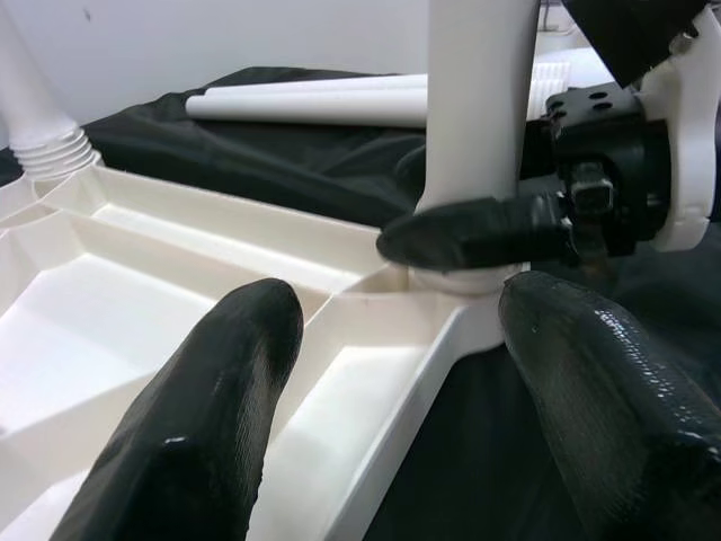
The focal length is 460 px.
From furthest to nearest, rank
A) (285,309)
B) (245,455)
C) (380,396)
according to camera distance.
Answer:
(380,396), (285,309), (245,455)

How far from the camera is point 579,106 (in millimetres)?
156

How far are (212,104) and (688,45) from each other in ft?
1.517

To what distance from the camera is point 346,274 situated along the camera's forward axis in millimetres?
248

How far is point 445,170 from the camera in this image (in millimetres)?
163

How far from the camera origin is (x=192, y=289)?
252 mm

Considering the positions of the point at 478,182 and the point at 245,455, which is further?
the point at 478,182

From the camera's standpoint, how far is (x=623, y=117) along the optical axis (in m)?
0.141

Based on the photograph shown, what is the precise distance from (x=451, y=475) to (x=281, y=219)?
0.162 metres

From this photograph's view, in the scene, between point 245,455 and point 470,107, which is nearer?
point 245,455

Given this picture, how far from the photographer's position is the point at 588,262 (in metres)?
0.150

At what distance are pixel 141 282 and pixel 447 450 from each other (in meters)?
0.201

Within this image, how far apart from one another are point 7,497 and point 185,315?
0.102 m

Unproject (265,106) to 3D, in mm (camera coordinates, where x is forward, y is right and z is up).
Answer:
(464, -102, 167)

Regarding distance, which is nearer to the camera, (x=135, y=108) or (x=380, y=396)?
(x=380, y=396)

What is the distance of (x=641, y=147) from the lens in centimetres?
13.8

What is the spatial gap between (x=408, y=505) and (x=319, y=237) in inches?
5.62

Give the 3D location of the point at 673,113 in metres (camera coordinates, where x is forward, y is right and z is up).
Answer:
(0.131, 0.089, 0.045)

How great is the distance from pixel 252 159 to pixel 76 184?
131 millimetres

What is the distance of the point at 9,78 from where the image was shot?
31.1 centimetres

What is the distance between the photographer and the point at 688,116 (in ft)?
0.422

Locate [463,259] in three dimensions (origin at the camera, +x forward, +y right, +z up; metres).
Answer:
(0.152, 0.033, 0.003)

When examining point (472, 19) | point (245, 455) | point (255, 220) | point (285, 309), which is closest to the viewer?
point (245, 455)
